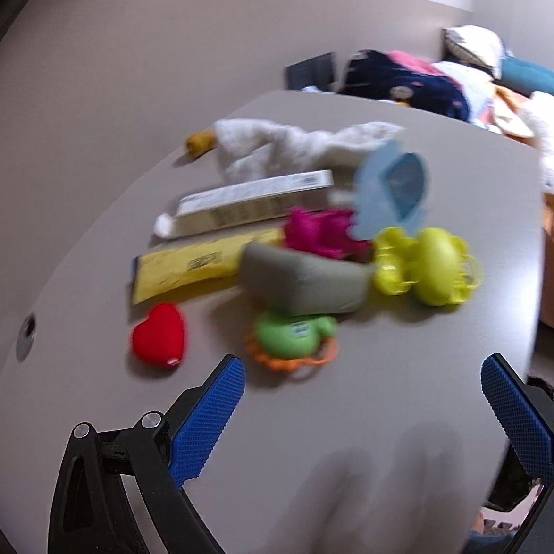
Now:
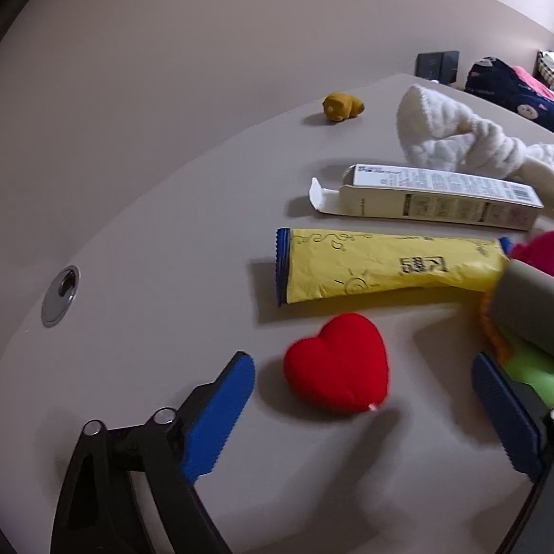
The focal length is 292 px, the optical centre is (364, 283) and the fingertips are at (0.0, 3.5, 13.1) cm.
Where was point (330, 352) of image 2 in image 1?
[149, 331]
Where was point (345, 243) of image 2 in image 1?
[162, 259]
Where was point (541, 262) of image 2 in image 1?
[291, 237]
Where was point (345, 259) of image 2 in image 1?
[160, 270]
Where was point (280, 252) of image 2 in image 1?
[132, 274]
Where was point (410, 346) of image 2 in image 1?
[209, 320]
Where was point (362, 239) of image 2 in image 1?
[173, 253]
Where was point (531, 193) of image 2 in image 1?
[322, 176]
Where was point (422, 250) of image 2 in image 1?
[205, 251]
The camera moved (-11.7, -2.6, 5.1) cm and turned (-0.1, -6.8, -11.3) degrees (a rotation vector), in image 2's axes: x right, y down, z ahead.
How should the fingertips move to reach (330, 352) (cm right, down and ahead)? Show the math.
In image 1: (149, 331)
Lens distortion: too large to triangulate
Depth: about 12.3 cm
Right of the camera = (x - centre x) * depth / focal length = (330 - 364) * 12.3 / 292 = -1.4 cm
Down from the camera = (y - centre y) * depth / focal length = (352 - 283) * 12.3 / 292 = 2.9 cm
Offset = (right, down, depth) - fingertips = (-1.4, 2.9, 12.3) - (0.0, 3.5, 13.1) = (-1.4, -0.6, -0.8) cm
Between the fingers? yes
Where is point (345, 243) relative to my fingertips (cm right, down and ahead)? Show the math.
In image 1: (162, 259)
Lens distortion: too large to triangulate
Depth: about 15.3 cm
Right of the camera = (x - centre x) * depth / focal length = (345 - 364) * 15.3 / 292 = -1.0 cm
Down from the camera = (y - centre y) * depth / focal length = (243 - 283) * 15.3 / 292 = -2.1 cm
Offset = (right, down, depth) - fingertips = (-1.0, -2.1, 15.3) - (0.0, 3.5, 13.1) = (-1.0, -5.6, 2.2) cm
Between the fingers? no
